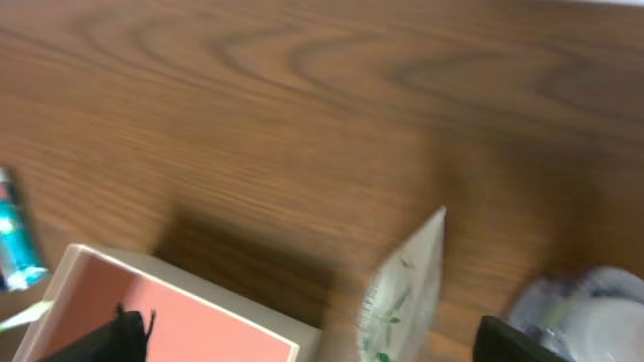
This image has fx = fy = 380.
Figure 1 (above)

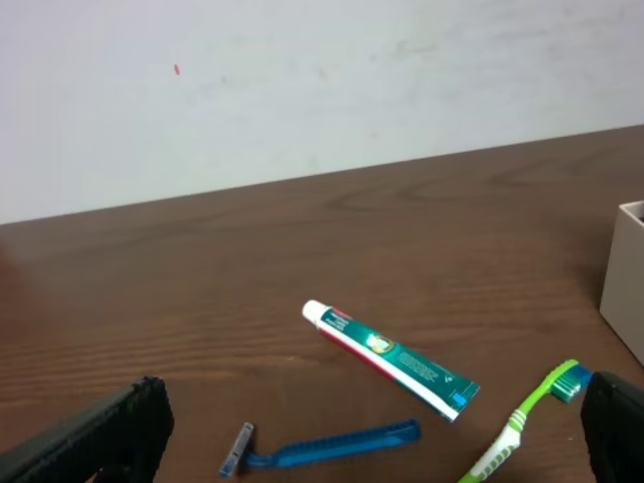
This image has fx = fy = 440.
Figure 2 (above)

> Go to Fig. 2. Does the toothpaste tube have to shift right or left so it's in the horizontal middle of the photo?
left
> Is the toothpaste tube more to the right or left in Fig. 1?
left
